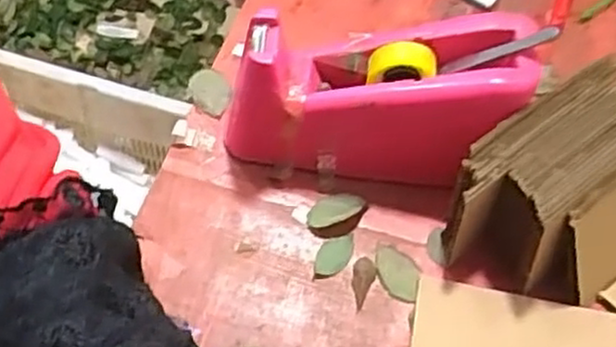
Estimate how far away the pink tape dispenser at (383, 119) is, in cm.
50.9
